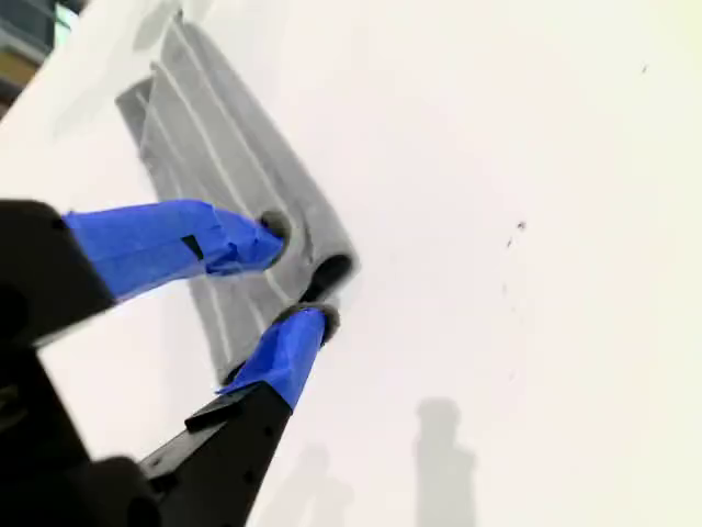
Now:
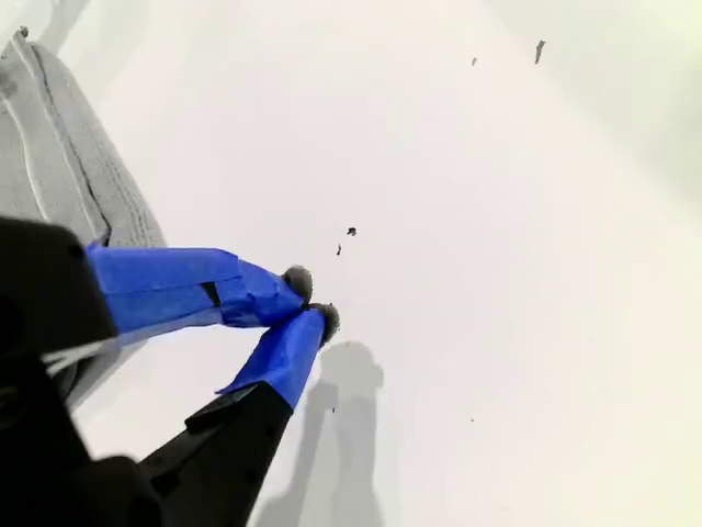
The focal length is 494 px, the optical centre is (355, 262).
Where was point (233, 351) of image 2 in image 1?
[418, 299]
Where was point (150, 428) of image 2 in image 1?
[352, 357]
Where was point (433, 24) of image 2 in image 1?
out of view
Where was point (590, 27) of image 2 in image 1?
out of view
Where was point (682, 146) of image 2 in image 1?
out of view
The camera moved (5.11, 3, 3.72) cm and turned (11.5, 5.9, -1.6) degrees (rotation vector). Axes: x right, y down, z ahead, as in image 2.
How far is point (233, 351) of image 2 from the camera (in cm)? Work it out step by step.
In image 1: (418, 299)
Lens distortion: small
Without the rotation = (418, 299) rotated by (-11.5, -5.9, 1.6) degrees = (365, 402)
Disparity in x = 365 − 233 = 132 px
Pixels from centre = 365 − 355 = 10 px
Depth = (focal length × move right − pixels from centre × move ahead) / disparity = (494 × 5.11 − 10 × 3.72) / 132 = (2524.34 − 37.2) / 132 = 2487.14 / 132 = 18.8 cm
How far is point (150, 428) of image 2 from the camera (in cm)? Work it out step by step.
In image 1: (352, 357)
Lens distortion: small
Without the rotation = (352, 357) rotated by (-11.5, -5.9, 1.6) degrees = (295, 466)
Disparity in x = 295 − 150 = 145 px
Pixels from centre = 295 − 355 = -60 px
Depth = (focal length × move right − pixels from centre × move ahead) / disparity = (494 × 5.11 − (-60) × 3.72) / 145 = (2524.34 − (-223.2)) / 145 = 2747.54 / 145 = 18.9 cm
